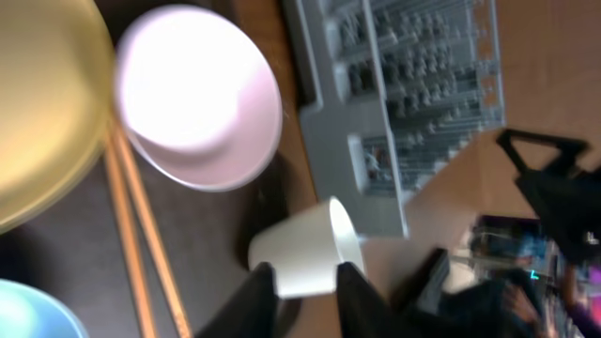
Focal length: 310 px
[INFO] tool tip to the blue bowl located at (x=36, y=317): 16.3 cm
[INFO] the yellow plate located at (x=57, y=52) ahead of fingertips along the gripper's axis: 12.2 cm
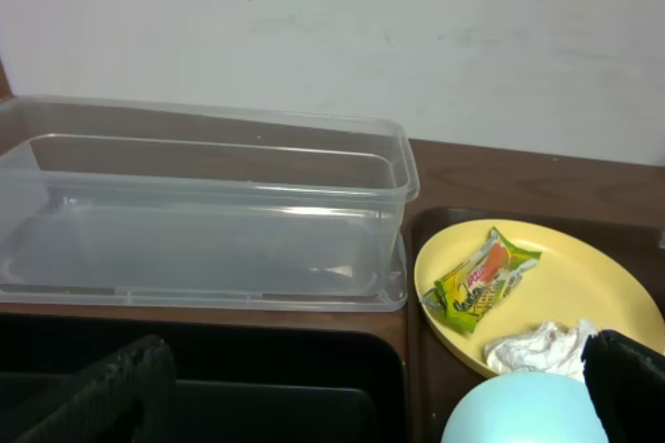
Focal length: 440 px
[INFO] tool tip to the black tray located at (x=276, y=384): 19.8 cm
[INFO] the yellow plate located at (x=577, y=287) ahead of fingertips along the gripper's axis: 22.8 cm
